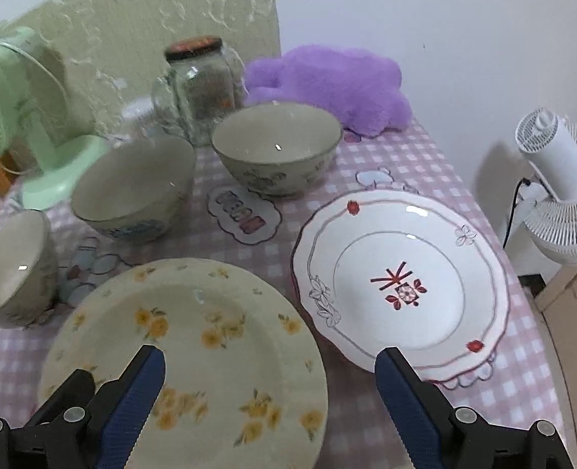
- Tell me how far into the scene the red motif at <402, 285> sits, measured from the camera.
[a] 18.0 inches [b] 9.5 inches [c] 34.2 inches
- [b] 9.5 inches
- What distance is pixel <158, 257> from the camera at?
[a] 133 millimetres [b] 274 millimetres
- [b] 274 millimetres
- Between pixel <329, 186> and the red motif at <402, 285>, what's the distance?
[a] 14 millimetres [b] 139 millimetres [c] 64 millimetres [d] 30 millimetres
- [b] 139 millimetres
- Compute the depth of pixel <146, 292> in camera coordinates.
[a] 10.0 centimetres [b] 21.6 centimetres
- [b] 21.6 centimetres
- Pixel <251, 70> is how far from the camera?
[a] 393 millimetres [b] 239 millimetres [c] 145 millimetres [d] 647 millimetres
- [a] 393 millimetres
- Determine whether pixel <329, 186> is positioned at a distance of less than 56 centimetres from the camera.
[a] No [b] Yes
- [b] Yes
